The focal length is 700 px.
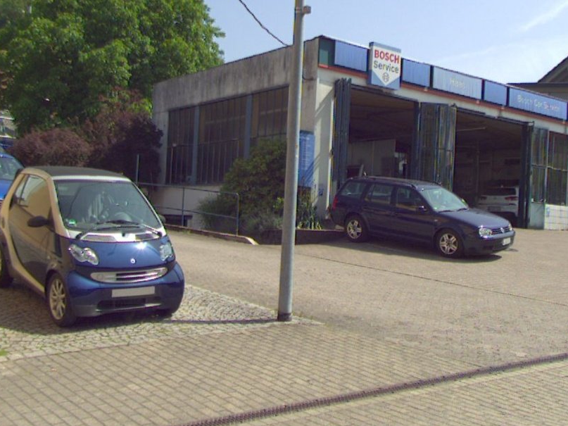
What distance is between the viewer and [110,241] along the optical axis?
736 centimetres

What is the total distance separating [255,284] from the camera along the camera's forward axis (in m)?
10.4

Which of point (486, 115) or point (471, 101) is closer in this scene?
point (471, 101)

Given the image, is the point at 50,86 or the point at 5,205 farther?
the point at 50,86

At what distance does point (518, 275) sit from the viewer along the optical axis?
506 inches

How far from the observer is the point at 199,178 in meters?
24.5

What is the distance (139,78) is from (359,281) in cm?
4462

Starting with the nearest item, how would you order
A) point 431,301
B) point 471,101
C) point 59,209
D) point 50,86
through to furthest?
point 59,209, point 431,301, point 471,101, point 50,86

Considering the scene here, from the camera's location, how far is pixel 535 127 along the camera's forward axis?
85.0 feet

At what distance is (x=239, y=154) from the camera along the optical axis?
22.8m

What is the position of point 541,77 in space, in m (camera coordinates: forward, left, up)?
(40.17, -14.47, 7.35)

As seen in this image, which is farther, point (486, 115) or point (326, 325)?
point (486, 115)

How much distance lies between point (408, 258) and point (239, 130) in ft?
32.9

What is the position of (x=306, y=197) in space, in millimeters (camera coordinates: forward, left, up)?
(19504, -615, 412)

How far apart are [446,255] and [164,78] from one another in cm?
1545

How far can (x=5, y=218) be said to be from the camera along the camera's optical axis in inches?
329

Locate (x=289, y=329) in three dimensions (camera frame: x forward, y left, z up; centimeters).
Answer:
(747, -5, -120)

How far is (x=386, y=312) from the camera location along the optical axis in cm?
903

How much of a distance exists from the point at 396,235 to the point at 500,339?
26.4 ft

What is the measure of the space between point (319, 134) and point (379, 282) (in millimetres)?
8977

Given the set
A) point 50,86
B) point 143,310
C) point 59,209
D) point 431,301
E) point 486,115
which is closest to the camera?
point 59,209

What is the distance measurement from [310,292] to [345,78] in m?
10.4

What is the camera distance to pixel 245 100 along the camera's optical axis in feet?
73.9
